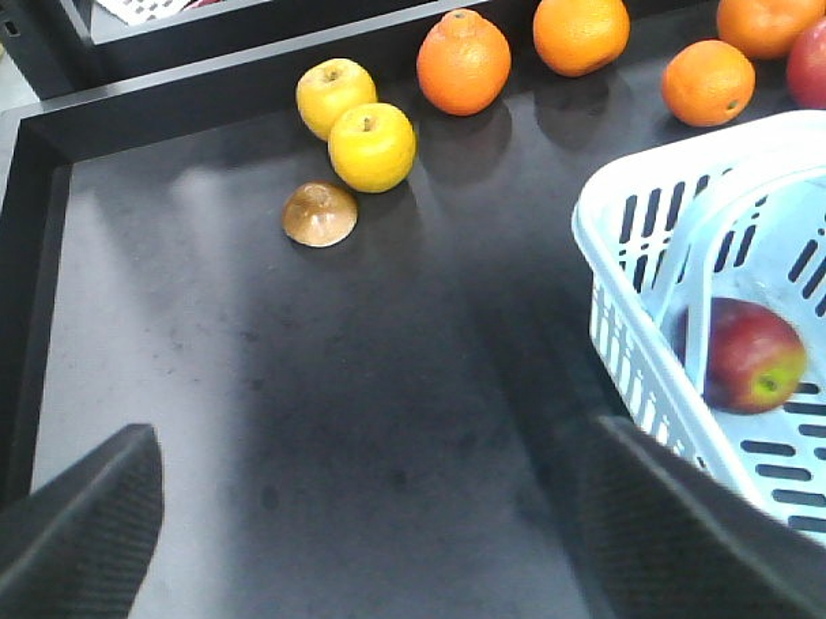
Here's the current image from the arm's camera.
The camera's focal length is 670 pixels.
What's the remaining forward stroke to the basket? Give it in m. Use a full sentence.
In the gripper's forward direction, the gap from the tips to the basket measures 0.188 m.
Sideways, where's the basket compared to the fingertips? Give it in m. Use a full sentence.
Seen from the wrist camera, the basket is offset from the fingertips by 0.144 m to the right.
